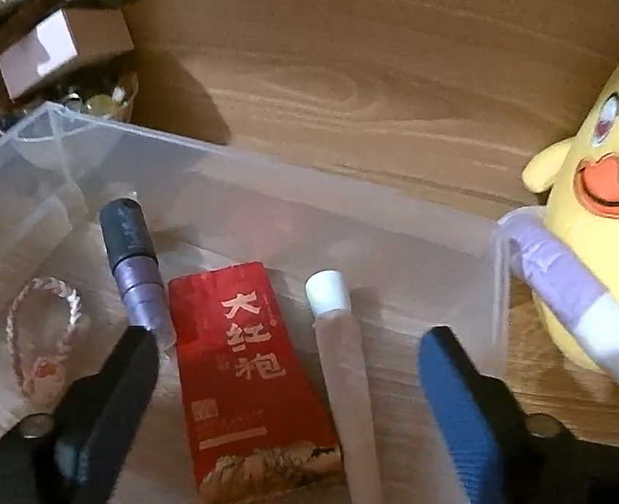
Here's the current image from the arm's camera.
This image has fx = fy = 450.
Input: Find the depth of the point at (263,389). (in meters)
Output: 0.19 m
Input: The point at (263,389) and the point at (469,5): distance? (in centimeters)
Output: 24 cm
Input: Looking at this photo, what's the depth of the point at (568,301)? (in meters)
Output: 0.17 m
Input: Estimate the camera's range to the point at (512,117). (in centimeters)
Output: 27 cm
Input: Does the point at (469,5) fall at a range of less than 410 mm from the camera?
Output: yes
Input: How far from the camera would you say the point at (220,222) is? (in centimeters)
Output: 24 cm
